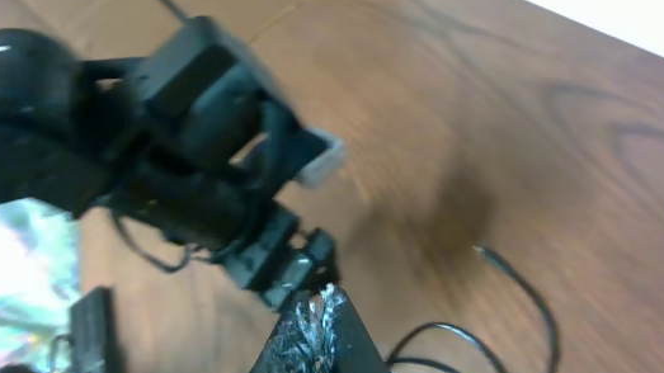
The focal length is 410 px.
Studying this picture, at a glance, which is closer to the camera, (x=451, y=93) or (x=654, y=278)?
(x=654, y=278)

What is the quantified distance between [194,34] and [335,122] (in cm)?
41.0

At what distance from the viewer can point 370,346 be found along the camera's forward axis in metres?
0.072

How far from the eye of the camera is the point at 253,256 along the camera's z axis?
287 mm

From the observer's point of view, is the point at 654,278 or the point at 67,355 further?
the point at 67,355

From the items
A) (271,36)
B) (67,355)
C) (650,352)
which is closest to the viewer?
(650,352)

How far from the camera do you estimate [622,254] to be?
37.2 centimetres

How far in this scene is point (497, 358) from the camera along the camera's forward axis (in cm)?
36.7

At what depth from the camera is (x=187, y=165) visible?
0.233 m

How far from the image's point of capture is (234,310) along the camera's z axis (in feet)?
1.643

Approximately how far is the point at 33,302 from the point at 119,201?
109.0 centimetres

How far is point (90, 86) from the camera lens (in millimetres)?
217

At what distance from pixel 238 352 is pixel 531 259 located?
327 mm

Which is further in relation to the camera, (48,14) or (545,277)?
(48,14)

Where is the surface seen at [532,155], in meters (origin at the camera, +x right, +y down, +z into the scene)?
(0.215, -0.034, 0.455)

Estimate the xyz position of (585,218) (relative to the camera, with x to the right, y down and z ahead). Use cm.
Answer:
(23.8, 3.0, 39.9)

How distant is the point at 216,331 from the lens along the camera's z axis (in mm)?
495

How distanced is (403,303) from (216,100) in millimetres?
300

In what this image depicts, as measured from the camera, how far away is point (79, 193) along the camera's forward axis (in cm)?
19.1

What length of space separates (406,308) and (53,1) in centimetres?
72.2

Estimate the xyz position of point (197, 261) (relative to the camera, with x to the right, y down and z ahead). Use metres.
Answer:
(-0.189, 0.106, 0.567)

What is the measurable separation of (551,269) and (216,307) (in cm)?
37.7

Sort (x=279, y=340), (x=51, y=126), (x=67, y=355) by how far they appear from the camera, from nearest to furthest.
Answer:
1. (x=279, y=340)
2. (x=51, y=126)
3. (x=67, y=355)
